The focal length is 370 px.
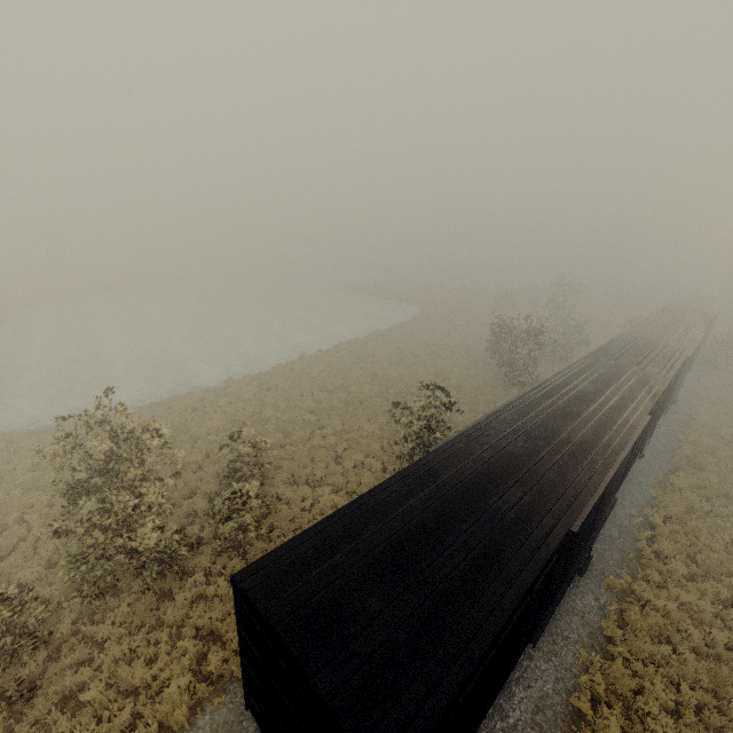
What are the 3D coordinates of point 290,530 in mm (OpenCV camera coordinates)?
(-2757, 5949, 13266)

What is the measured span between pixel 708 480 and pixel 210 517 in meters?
22.6

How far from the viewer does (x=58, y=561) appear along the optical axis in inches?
478

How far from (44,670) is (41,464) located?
935 cm

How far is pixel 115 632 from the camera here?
9953 mm

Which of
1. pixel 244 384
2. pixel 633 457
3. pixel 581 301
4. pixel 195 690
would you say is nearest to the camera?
pixel 195 690

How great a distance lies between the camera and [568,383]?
46.7 feet

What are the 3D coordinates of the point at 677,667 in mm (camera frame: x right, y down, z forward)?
(8491, 8210, 10008)

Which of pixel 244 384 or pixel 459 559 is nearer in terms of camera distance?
pixel 459 559

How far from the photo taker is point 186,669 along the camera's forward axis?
9375 mm

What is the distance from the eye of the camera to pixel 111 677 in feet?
28.8

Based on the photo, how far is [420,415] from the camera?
44.2 feet

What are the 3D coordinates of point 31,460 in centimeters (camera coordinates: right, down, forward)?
(-1453, 410, 1589)

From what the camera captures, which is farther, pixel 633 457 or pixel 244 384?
pixel 244 384

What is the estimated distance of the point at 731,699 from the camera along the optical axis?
9.40 m

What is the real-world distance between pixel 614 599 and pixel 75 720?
14730mm

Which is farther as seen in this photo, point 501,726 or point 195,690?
point 195,690

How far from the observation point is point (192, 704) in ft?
28.6

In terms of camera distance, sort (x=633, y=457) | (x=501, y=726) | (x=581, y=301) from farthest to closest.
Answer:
(x=581, y=301) > (x=633, y=457) > (x=501, y=726)
